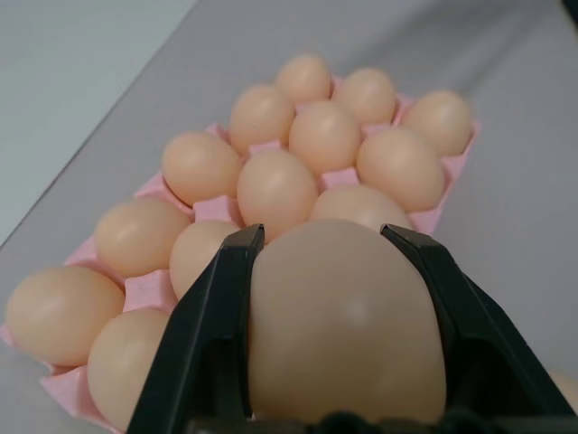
What distance separates the point at (366, 79) from the camera?
1: 7 cm
2: 34 cm
3: 12 cm
4: 20 cm
4
What distance separates the point at (32, 226) from the camera?
1: 13 cm
2: 21 cm
2
What distance separates the point at (168, 231) from the camera?
1: 15 cm
2: 10 cm
1
